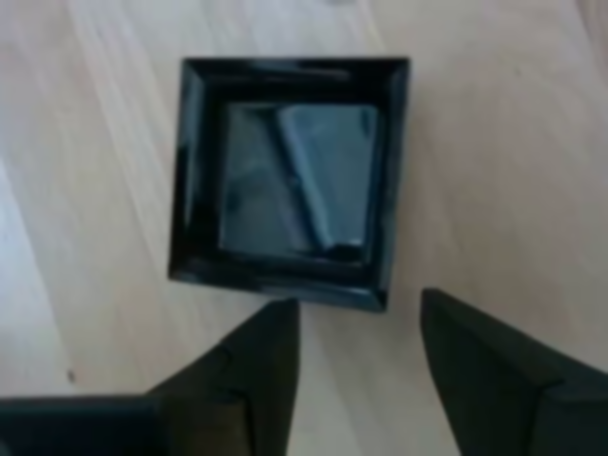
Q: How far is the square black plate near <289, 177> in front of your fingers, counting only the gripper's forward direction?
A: 1 cm
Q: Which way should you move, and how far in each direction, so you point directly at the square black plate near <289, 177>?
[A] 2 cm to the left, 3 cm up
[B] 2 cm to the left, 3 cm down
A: [A]
